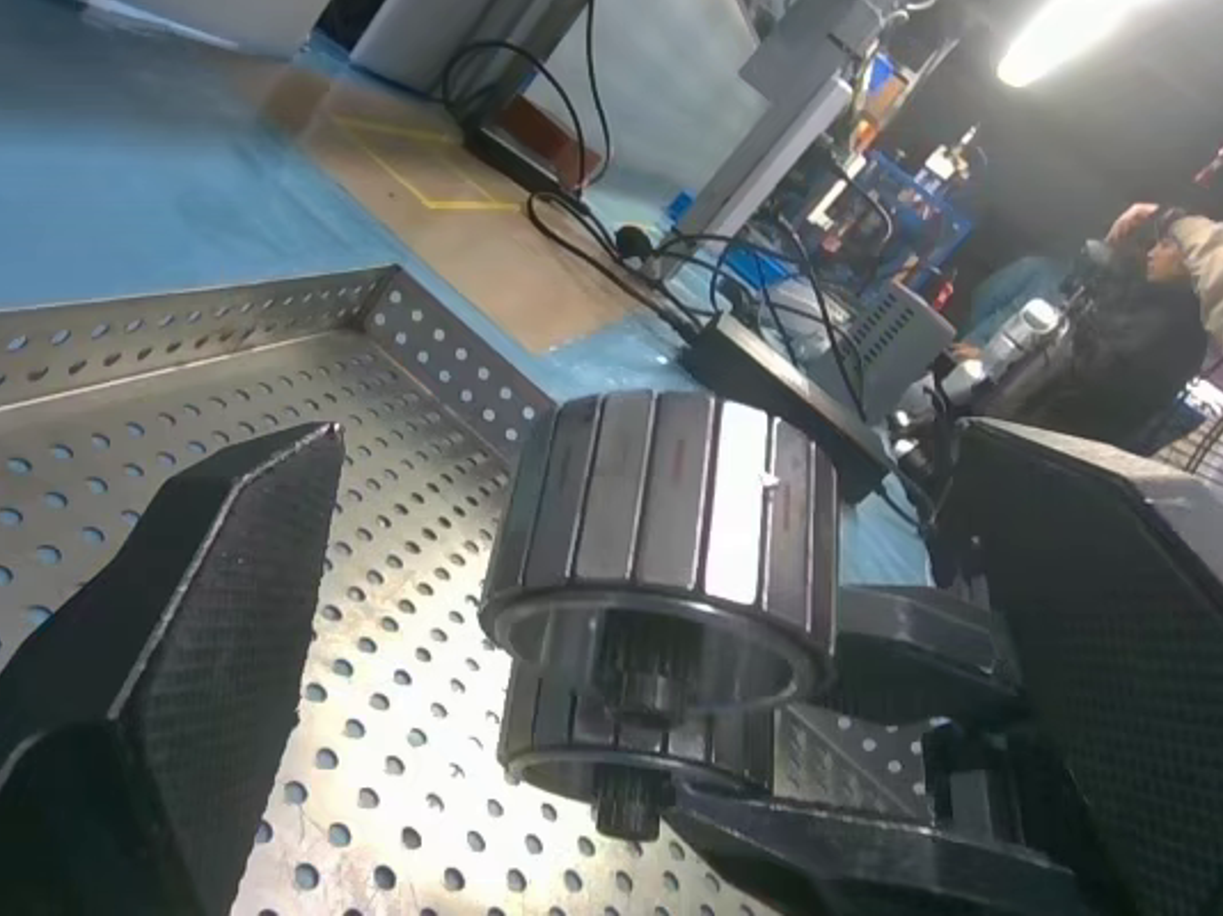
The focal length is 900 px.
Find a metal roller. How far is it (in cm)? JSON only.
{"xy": [665, 566], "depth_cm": 11.2}
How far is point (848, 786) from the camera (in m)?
0.36
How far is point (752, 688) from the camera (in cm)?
12.3
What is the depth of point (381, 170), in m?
0.69
